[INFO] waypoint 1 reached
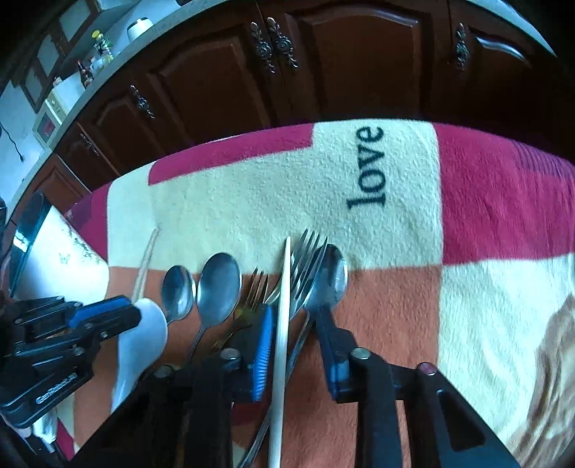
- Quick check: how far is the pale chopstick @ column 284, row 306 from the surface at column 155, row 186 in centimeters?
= 16.5
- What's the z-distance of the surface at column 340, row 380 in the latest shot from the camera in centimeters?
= 7.0
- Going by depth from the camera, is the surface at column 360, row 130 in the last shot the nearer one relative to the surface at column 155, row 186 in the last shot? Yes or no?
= yes
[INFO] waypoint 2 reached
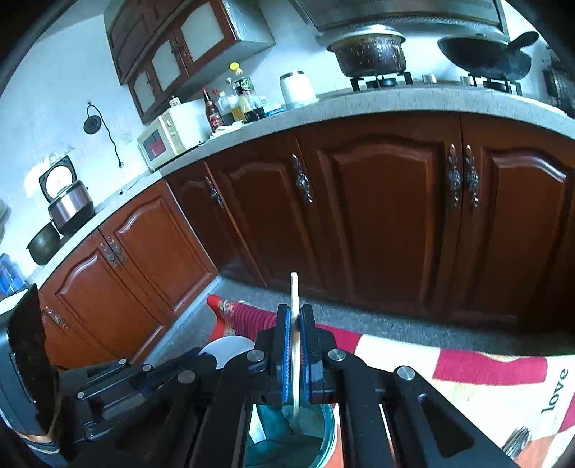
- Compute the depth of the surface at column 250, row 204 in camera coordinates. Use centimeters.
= 77.3
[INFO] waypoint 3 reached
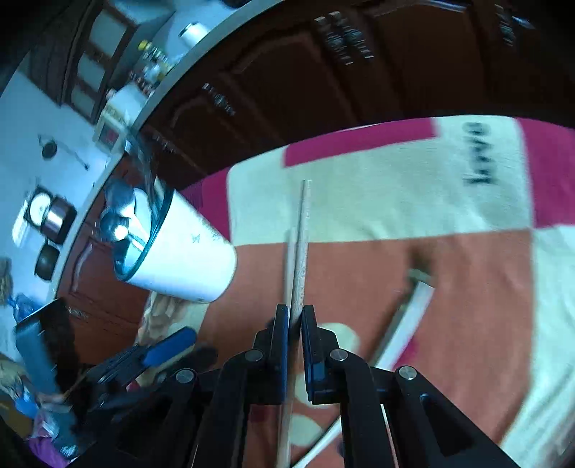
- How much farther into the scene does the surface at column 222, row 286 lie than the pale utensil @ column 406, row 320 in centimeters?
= 11.9
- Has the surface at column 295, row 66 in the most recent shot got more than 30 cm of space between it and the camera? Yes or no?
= yes
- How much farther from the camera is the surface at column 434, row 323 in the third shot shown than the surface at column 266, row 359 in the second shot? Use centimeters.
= 5.1
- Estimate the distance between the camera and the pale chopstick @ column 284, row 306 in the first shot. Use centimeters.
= 12.4
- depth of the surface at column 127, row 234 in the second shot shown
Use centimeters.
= 83.4
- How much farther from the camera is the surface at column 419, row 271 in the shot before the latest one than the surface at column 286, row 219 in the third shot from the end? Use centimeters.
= 44.0
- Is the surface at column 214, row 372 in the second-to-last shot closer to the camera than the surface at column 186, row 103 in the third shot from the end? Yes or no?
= yes
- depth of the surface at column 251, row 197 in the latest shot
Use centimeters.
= 26.2
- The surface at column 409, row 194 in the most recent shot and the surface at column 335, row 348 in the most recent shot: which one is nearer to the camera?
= surface at column 335, row 348 in the most recent shot
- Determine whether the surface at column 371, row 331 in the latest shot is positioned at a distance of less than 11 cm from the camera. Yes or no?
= no
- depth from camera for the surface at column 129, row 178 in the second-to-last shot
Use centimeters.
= 116.9
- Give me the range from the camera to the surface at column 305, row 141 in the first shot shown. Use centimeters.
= 13.3
